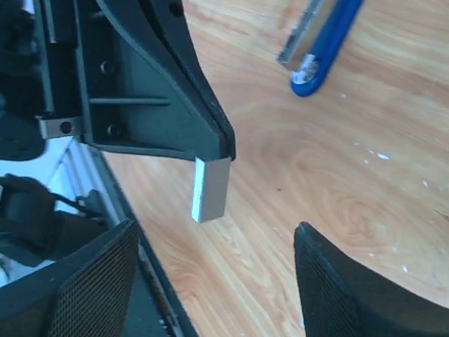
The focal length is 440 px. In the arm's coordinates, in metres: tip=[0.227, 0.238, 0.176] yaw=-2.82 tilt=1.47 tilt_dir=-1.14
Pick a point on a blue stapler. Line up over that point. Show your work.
Blue stapler: pixel (318, 36)
Going straight down, the gripper lands at: (428, 314)
Offset right in the picture ≈ -0.028 m
Offset up in the picture ≈ 0.234 m
Picture right, in the arm's axes = (cos(yaw), sin(yaw)) = (cos(-2.82), sin(-2.82)) = (-0.949, -0.316)
Picture up, in the arm's axes = (-sin(yaw), cos(yaw)) = (0.316, -0.949)
Move = offset right × picture right + offset up × picture up = -0.028 × (-0.949, -0.316) + 0.234 × (0.316, -0.949) = (0.101, -0.213) m
Goal = tip + move = (0.227, 0.238) + (0.101, -0.213) = (0.328, 0.025) m
Distance to move = √(0.101² + (-0.213)²) = 0.236 m
Lined up already (within 0.02 m)? 0.236 ≥ 0.02, so no
